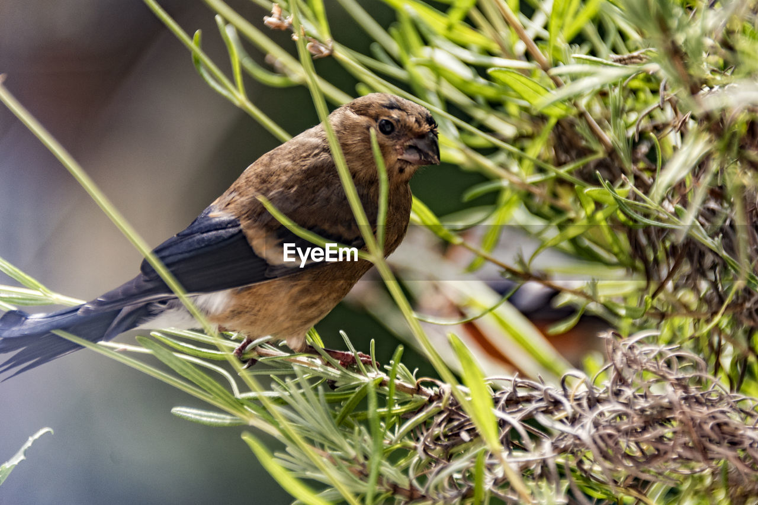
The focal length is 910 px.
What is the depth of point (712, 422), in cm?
27.5
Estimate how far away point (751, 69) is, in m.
0.263
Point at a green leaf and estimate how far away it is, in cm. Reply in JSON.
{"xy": [477, 393], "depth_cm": 24.6}
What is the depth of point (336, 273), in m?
0.352
